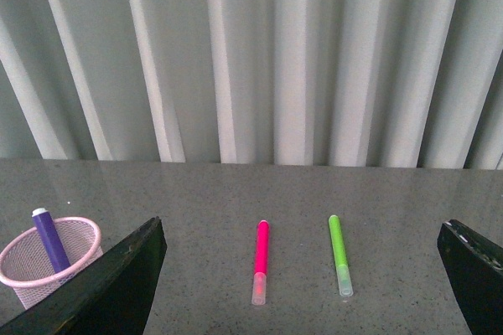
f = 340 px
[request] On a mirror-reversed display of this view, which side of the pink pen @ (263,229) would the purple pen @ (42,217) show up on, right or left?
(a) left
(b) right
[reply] b
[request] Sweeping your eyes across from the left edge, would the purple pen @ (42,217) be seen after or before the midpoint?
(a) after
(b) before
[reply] b
